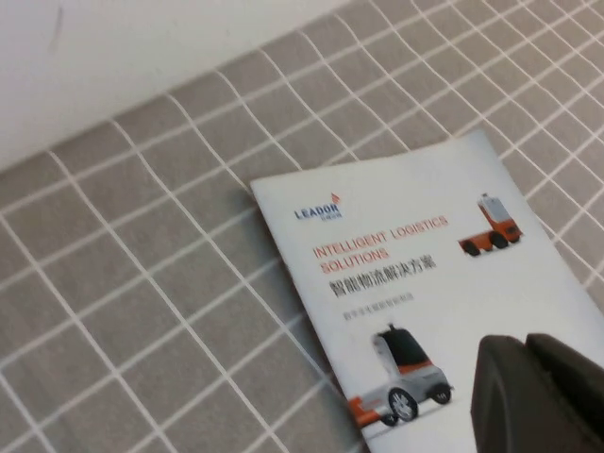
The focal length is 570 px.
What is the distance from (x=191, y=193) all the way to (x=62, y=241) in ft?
0.295

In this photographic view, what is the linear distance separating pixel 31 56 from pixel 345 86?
25.9cm

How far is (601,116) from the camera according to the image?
586mm

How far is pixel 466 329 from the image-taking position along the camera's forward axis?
1.321 feet

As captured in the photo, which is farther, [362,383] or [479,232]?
[479,232]

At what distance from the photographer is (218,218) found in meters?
0.398

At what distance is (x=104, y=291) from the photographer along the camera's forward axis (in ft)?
1.148

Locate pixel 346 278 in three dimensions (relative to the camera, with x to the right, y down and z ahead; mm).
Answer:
(34, 31, 397)

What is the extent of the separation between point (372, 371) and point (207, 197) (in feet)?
0.539

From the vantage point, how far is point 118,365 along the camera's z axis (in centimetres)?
33.0

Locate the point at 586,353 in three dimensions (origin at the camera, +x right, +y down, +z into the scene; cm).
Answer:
(21.1, 8.7, 42.1)

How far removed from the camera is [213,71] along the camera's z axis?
46.6 cm

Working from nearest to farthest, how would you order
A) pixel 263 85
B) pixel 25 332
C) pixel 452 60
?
pixel 25 332, pixel 263 85, pixel 452 60

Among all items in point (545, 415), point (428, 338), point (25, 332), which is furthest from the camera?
point (428, 338)

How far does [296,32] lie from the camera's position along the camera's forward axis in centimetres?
51.9

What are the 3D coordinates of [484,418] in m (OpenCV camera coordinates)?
(0.034, 0.034, 0.106)

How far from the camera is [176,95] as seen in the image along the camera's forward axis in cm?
44.2

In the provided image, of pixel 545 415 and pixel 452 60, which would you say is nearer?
pixel 545 415

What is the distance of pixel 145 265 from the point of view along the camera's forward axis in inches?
14.39

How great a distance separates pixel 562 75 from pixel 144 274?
19.12 inches

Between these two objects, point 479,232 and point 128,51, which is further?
point 479,232

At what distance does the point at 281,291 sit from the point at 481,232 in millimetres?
178

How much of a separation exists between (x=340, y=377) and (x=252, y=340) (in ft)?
0.197
